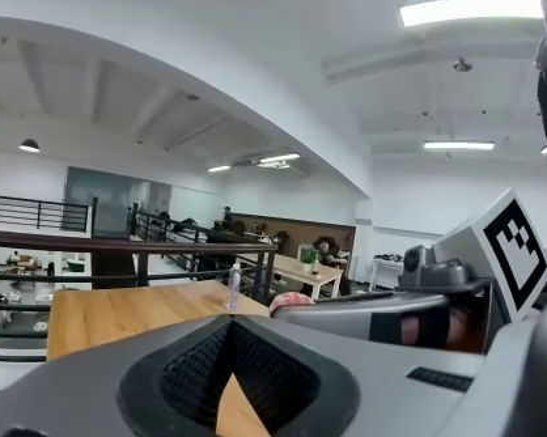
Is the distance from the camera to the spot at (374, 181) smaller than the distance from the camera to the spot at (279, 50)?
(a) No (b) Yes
a
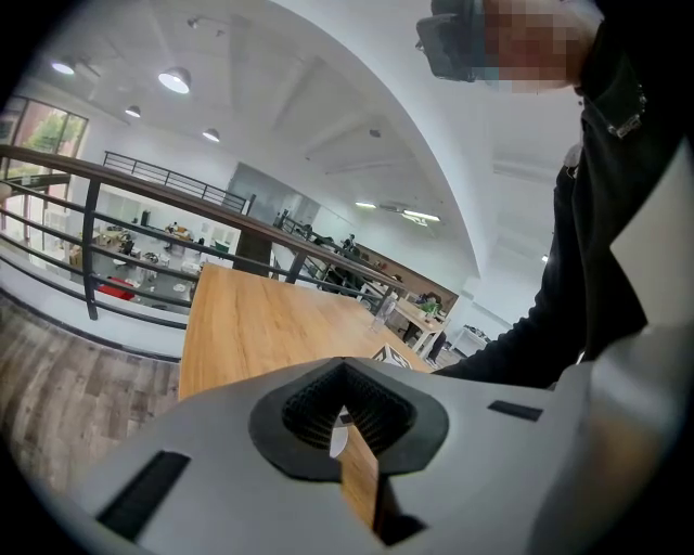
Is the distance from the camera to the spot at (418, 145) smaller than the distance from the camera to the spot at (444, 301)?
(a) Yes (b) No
a
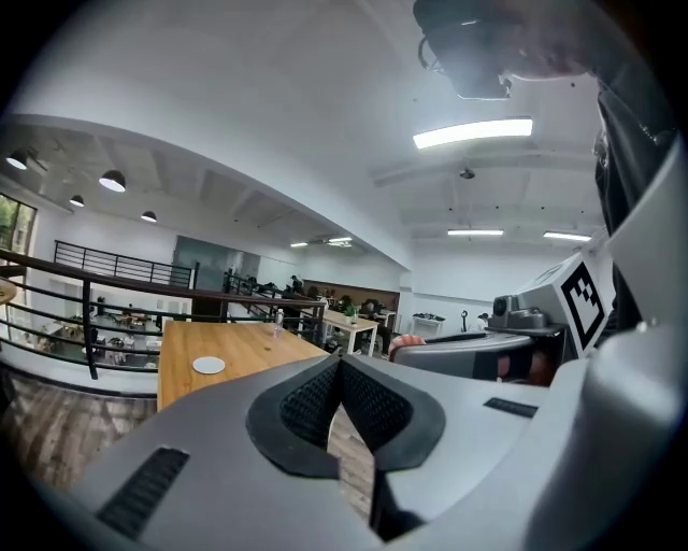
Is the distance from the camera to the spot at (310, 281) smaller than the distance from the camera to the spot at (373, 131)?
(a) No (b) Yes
a
